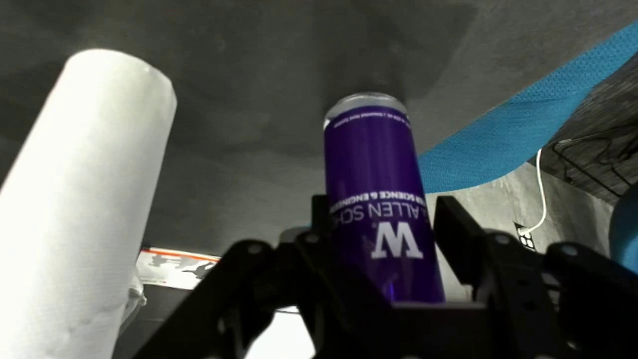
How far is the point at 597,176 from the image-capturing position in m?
2.028

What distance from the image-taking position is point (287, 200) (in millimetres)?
314

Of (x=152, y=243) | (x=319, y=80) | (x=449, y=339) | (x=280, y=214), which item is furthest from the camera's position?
(x=152, y=243)

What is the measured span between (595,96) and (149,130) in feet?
5.926

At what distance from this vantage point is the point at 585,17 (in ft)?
0.535

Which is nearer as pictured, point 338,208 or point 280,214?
point 338,208

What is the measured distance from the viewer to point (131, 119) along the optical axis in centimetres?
16.3

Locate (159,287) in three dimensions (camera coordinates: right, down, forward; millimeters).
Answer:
(-222, 150, 507)

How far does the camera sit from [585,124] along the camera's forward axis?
1643 millimetres

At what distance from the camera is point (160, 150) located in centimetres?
17.8

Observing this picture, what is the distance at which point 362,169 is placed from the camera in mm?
154

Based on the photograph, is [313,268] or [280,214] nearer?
[313,268]

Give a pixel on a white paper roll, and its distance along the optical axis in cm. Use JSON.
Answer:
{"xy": [84, 209], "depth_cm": 13.9}

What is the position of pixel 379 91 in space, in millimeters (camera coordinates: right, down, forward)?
(33, -48, 201)

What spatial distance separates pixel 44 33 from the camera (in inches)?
6.40

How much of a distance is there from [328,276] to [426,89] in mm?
141

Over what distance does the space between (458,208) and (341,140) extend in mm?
59

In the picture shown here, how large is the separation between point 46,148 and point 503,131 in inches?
36.52
